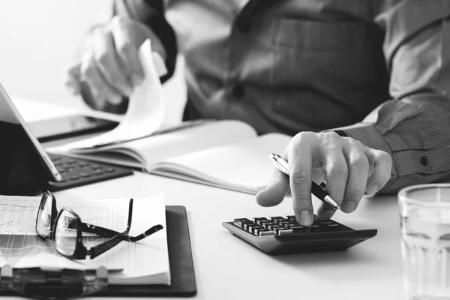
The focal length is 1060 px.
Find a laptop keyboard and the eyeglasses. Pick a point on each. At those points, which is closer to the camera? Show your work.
Laptop keyboard: pixel (82, 172), depth ≈ 146.9 cm
Eyeglasses: pixel (75, 227), depth ≈ 113.8 cm
Depths: 113.8 < 146.9
Closer to the camera: eyeglasses
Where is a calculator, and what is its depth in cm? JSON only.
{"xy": [297, 235], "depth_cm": 113.2}
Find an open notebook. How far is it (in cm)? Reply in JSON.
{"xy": [198, 154], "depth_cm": 151.9}
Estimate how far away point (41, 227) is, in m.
1.156
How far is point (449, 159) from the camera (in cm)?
145.0
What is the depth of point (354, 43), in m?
1.792
